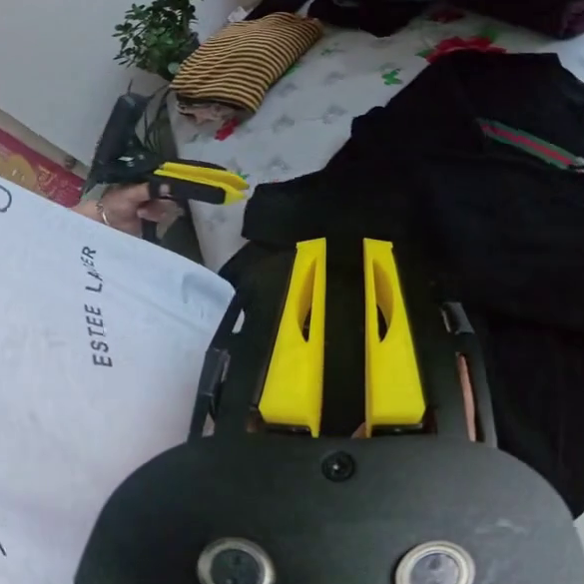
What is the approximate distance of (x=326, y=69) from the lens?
65.0 centimetres

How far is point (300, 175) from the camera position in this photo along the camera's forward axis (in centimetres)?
58.5

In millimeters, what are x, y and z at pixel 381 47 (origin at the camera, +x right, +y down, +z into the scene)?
(237, -680, 559)

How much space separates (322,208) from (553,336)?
42.9 cm

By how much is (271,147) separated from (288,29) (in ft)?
1.62

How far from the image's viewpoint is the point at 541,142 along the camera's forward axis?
0.974 feet

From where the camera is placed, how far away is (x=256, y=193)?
612mm

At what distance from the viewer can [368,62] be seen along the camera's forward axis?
570 mm

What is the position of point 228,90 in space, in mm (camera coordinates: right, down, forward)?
(-220, -615, 720)

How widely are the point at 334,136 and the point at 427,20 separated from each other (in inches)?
20.49

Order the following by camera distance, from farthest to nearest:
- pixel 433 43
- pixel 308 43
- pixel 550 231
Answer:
1. pixel 308 43
2. pixel 433 43
3. pixel 550 231

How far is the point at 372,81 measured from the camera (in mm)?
544

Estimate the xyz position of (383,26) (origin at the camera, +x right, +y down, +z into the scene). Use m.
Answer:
(0.254, -0.785, 0.556)

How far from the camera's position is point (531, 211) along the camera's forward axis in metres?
0.29

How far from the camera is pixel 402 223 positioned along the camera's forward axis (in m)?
0.41

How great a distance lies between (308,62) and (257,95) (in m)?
0.22

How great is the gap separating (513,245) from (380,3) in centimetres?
83.5

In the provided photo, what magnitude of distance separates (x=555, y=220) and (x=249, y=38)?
103.2 cm

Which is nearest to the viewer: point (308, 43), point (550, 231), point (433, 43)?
point (550, 231)

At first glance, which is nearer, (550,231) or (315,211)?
(550,231)

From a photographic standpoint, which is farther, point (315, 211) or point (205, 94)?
point (205, 94)

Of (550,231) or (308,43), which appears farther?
(308,43)

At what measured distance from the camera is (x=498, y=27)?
0.36 meters
